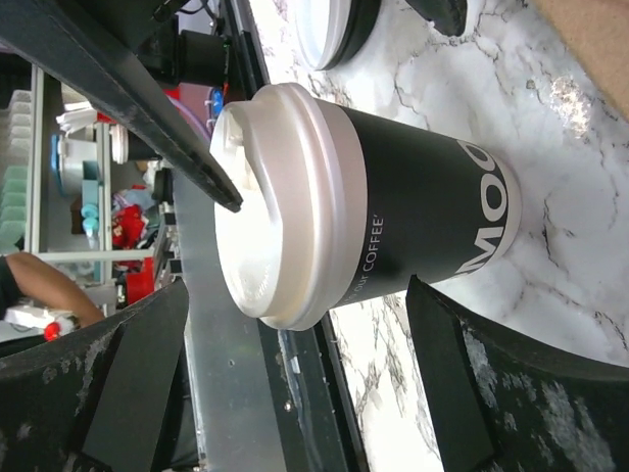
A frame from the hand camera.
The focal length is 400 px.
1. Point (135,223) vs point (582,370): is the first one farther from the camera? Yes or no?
Yes
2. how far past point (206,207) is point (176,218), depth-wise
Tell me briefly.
Around 24.3 cm, I think.
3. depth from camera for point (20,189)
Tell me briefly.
200.2 cm, roughly.
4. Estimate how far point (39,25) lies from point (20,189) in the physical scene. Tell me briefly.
239.3 cm
